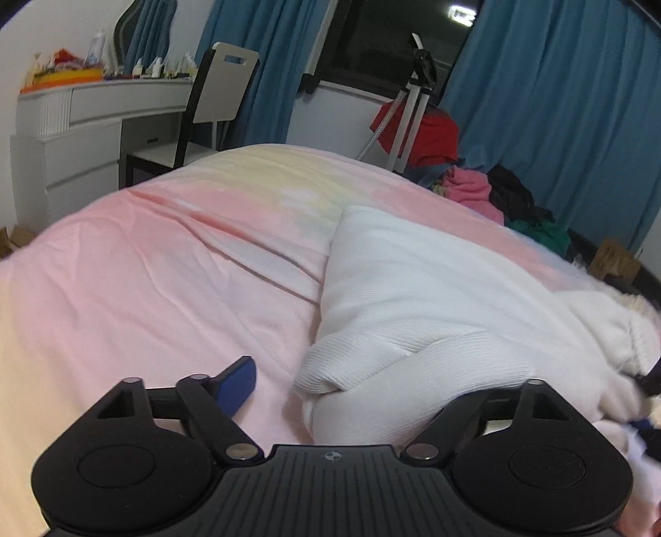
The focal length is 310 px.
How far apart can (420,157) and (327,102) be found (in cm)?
74.8

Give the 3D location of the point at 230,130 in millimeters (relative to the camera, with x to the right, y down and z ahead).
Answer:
(-535, -820, 1391)

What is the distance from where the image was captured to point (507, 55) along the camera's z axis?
1.076 meters

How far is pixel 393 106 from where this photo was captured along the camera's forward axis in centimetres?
111.7

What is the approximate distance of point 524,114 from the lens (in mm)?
1232

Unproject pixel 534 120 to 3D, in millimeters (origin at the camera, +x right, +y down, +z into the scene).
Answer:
(1106, -918, 1233)

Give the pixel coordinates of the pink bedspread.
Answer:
[157, 269]

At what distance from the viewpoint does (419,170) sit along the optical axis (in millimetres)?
1416

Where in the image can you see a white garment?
(417, 306)

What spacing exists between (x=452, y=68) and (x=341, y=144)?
0.811 m

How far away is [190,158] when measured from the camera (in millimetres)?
1246

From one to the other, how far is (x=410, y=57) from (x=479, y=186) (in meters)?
0.907

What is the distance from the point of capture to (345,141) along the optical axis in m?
1.699

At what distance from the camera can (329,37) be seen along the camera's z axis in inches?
57.13

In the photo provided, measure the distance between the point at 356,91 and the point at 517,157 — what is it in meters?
0.988

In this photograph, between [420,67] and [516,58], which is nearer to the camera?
[420,67]

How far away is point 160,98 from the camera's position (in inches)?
39.61

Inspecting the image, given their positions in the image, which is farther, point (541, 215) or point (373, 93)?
point (373, 93)
